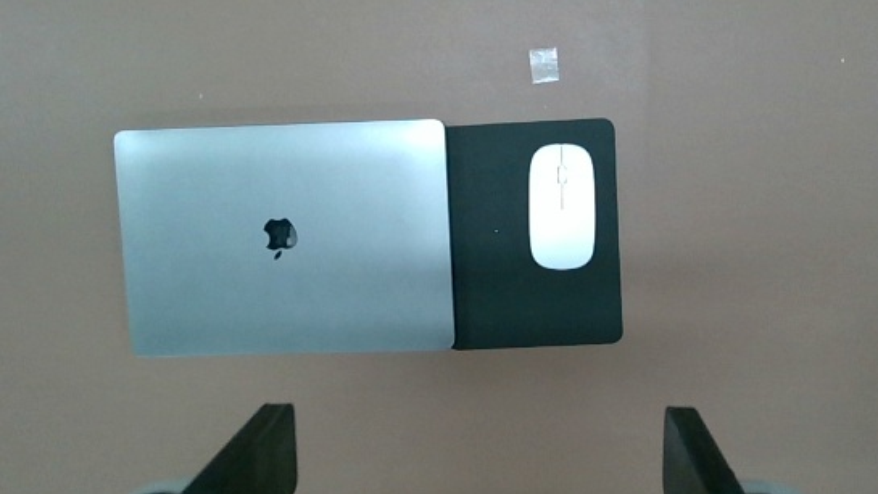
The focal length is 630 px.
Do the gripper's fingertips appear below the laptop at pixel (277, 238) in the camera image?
yes
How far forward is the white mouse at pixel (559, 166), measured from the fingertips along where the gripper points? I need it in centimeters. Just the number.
40.2
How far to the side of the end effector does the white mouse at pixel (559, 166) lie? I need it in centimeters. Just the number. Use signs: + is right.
4.5
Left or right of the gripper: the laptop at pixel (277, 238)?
left
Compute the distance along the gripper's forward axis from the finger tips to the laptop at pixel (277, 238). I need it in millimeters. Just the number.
397
